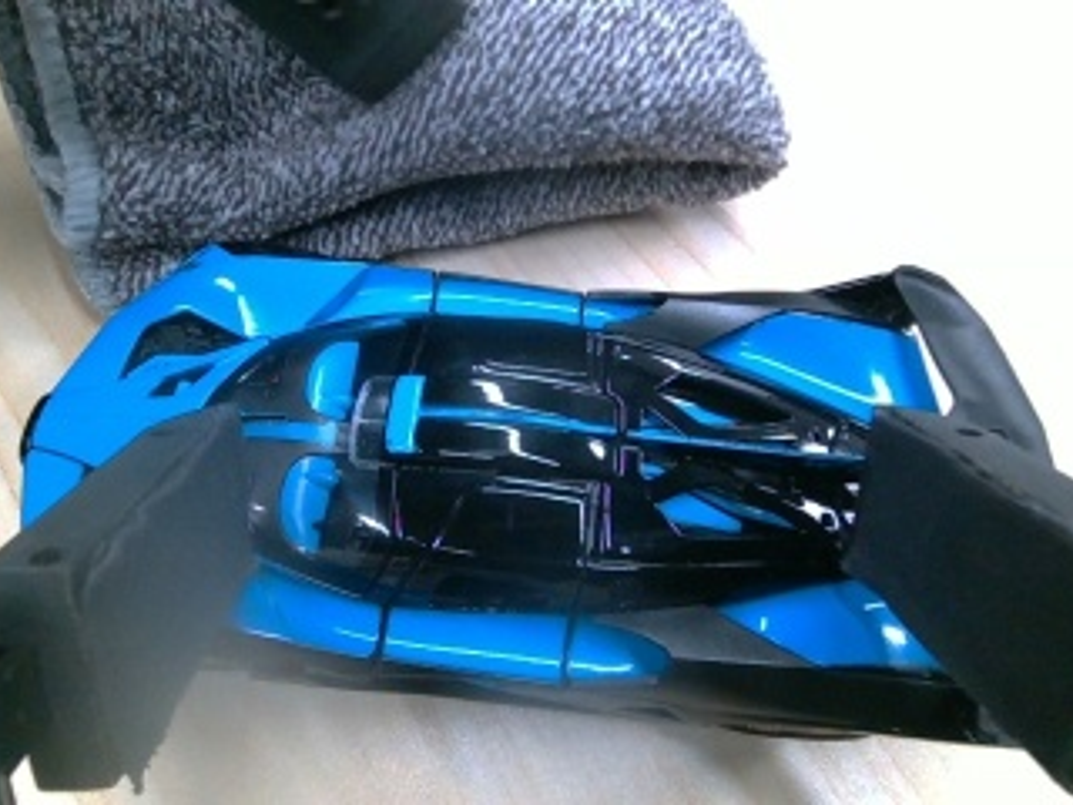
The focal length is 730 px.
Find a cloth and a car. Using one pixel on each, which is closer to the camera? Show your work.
Cloth: pixel (447, 115), depth ≈ 13.2 cm
Car: pixel (514, 471), depth ≈ 9.4 cm
Depths: 9.4 < 13.2
Closer: car
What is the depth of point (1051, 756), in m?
0.060
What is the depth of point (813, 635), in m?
0.091
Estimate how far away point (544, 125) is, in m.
0.134
